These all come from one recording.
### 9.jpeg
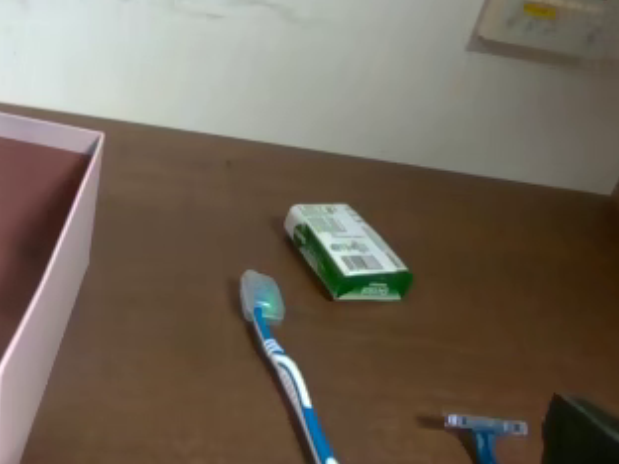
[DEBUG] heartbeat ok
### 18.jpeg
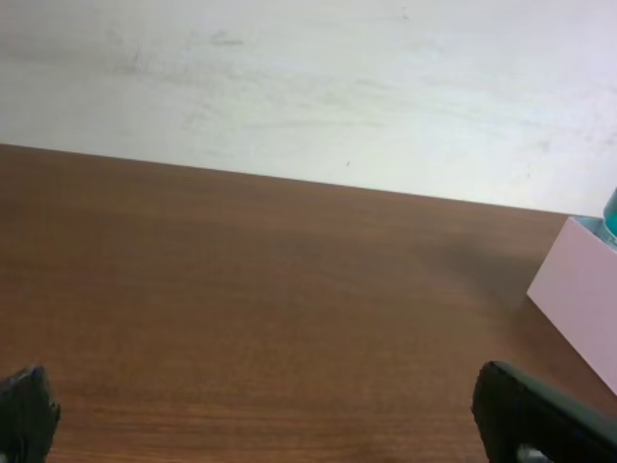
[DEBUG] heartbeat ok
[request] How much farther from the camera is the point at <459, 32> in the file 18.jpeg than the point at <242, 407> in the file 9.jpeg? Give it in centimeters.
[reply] 22.2cm.
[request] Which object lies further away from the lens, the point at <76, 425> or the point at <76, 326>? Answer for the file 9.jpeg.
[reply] The point at <76, 326>.
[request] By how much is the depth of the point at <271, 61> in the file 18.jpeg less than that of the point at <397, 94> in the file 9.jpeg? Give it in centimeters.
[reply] 9.9cm.
